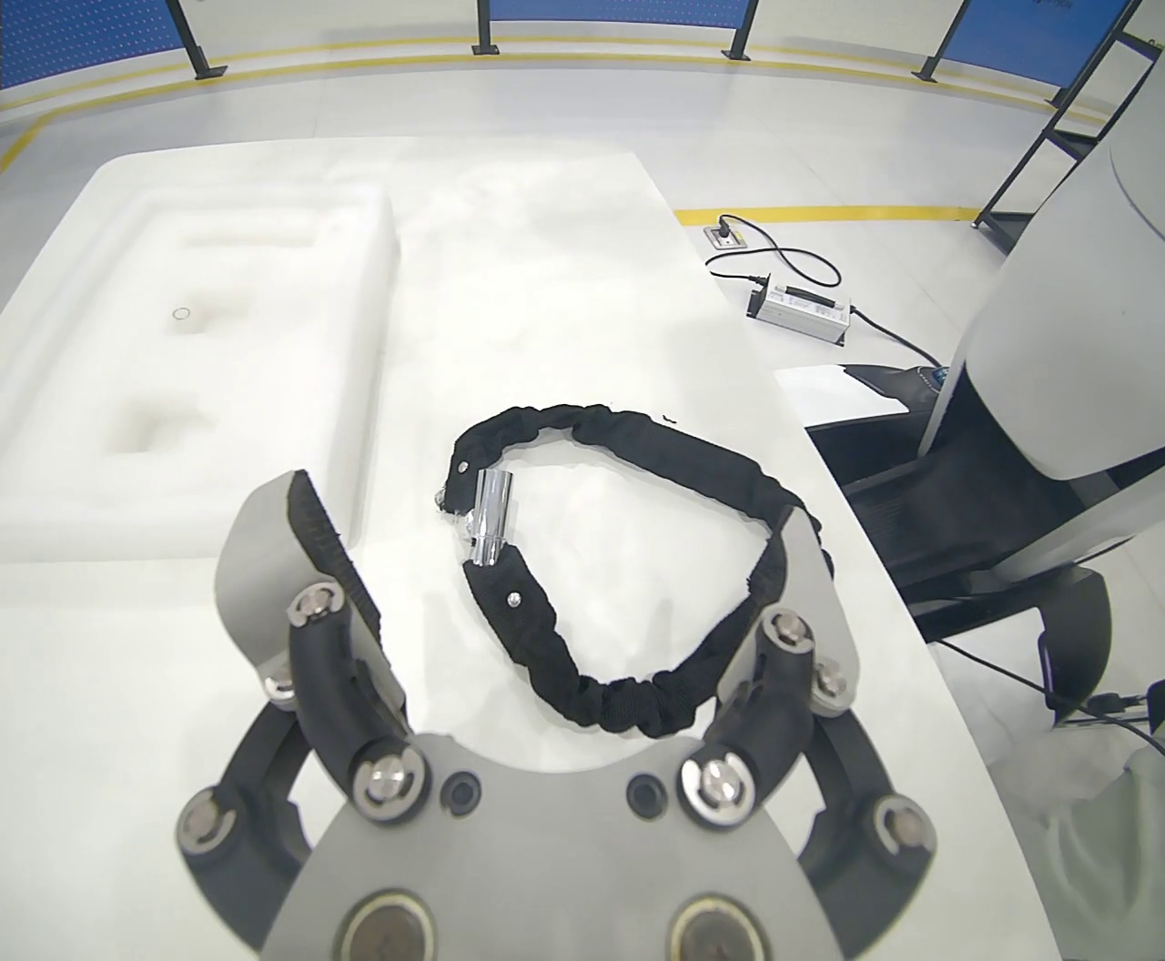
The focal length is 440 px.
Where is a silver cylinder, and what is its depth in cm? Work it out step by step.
Location: (493, 516)
Edge pixels: (483, 565), (493, 470)
Size in pixels = sqrt((493 - 483)^2 + (565 - 470)^2) = 96 px
Actual size: about 4.7 cm
Depth = focal length * actual size / size in pixels = 440 * 4.7 / 96 = 21.5 cm
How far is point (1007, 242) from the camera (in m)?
1.609
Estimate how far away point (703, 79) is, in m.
2.198
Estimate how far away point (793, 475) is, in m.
0.291
